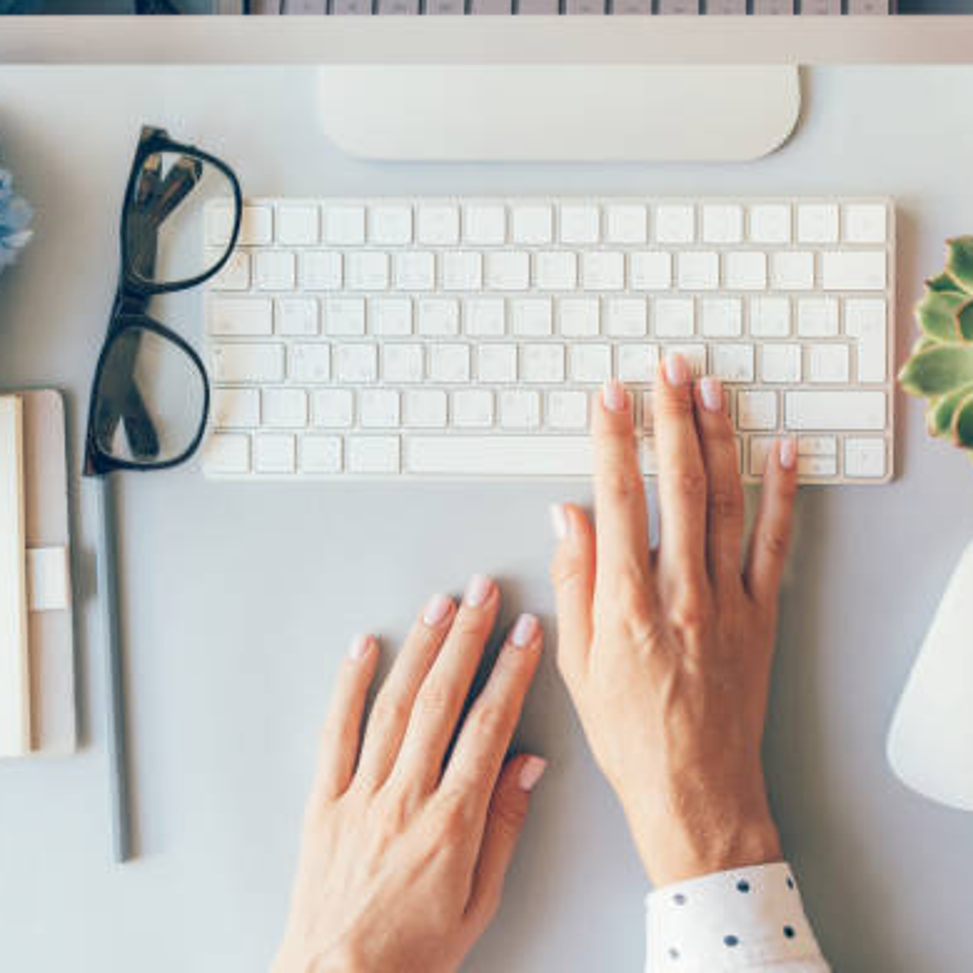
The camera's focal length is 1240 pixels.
Depth to the spot at pixel (180, 215), please. Answer in a sentence.
It's roughly 50.7 cm from the lens.

Please verify whether the lens is less than 110 cm from the keyboard key at (837, 410).
Yes

Distance of the eyeglasses at (140, 345) relative to the spot at pixel (764, 253)? Answer in a sentence.
They're about 25.8 cm apart.

Estimate depth: the spot at pixel (684, 619). Tell me briefly.
Around 50.9 cm.

What depth would a depth sensor at the camera report for the white wireless keyboard at (542, 333)? Answer in a sentence.
It's 49.8 cm away.

For the log: distance between the white wireless keyboard at (542, 333) and the monitor stand at (557, 111)? Tell me briefly.
9.0 cm

Report the depth value at the eyeglasses at (140, 345). Tell me briefly.
50.9 cm or so.

